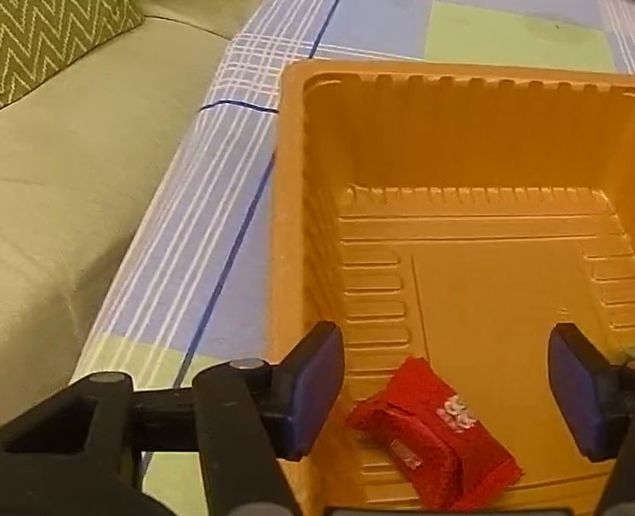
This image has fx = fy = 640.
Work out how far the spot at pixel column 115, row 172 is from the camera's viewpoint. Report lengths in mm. 851 millimetres
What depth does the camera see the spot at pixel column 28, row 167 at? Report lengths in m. 0.850 metres
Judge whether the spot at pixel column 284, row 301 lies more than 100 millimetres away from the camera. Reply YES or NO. YES
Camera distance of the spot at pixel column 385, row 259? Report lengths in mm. 314 millimetres
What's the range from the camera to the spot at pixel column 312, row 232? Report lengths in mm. 260 millimetres
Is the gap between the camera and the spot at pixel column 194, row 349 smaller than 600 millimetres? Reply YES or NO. YES
